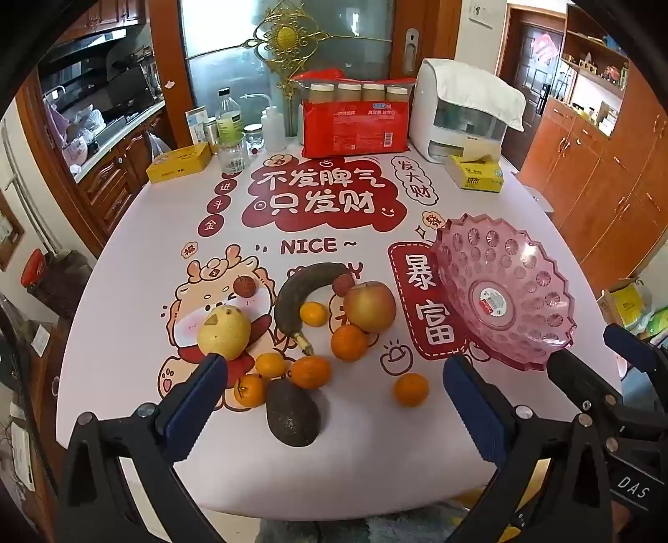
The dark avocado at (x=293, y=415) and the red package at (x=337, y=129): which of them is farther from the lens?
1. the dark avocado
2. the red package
2.
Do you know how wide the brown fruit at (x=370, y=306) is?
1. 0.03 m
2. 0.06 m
2.
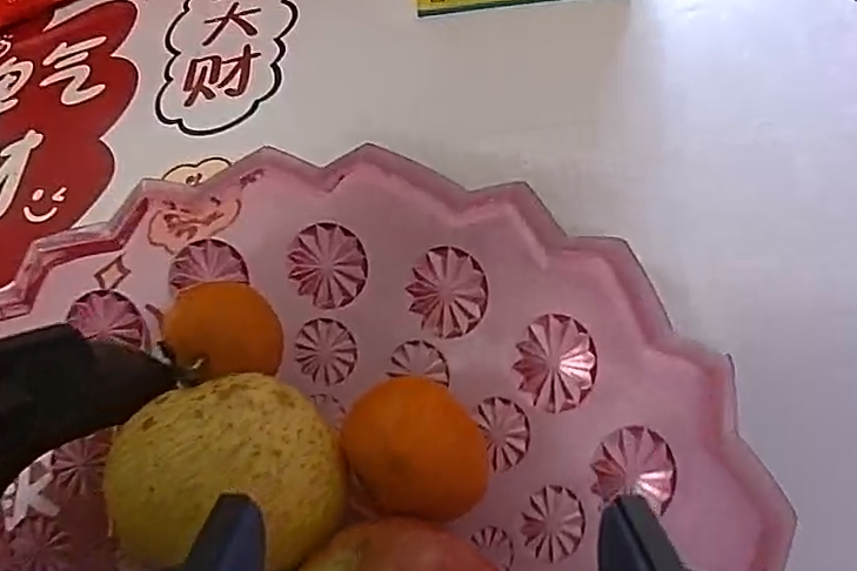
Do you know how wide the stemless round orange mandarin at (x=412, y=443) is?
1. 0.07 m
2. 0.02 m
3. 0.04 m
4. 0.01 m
3.
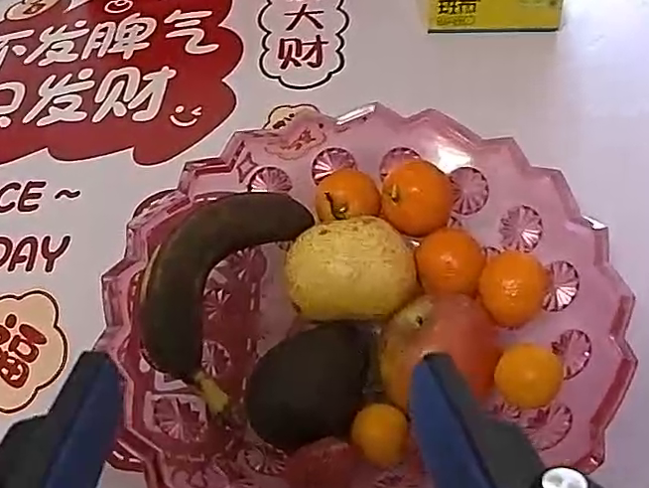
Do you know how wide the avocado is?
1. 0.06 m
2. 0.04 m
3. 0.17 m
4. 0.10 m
1.
